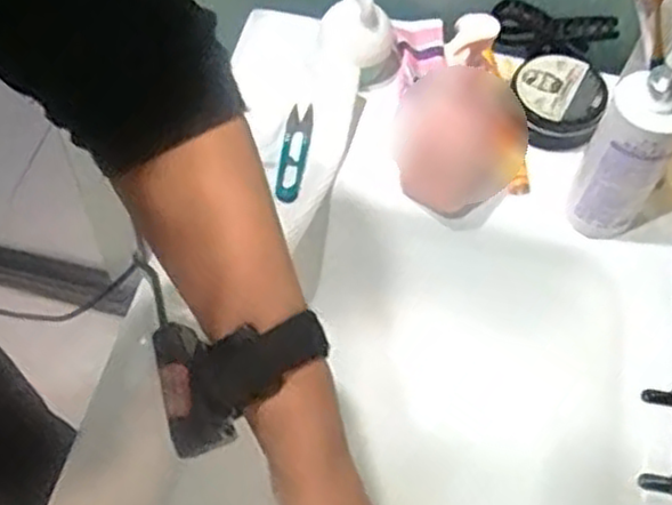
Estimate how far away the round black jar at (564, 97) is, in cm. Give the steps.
Edge pixels: (511, 88), (608, 89)
Physical size ≈ 8.6 cm
Size in pixels = √((608 - 511)² + (89 - 88)²) = 97 px
Focal length ≈ 820 px
Depth = focal length × physical size / size in pixels = 820 × 8.6 / 97 = 72.7 cm
